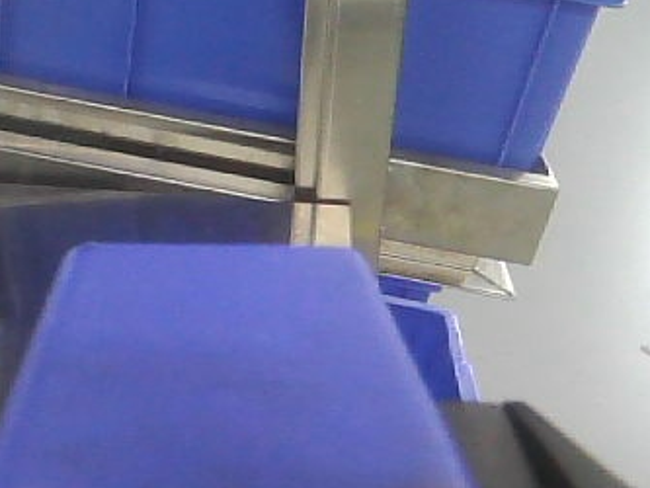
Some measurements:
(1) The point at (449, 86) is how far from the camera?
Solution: 28.0 inches
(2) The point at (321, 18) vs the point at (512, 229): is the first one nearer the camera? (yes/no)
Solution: yes
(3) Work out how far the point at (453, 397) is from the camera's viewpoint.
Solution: 41.5 inches
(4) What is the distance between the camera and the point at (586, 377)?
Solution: 70.9 inches
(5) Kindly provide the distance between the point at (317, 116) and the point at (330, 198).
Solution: 2.4 inches
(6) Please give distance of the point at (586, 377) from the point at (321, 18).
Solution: 52.2 inches
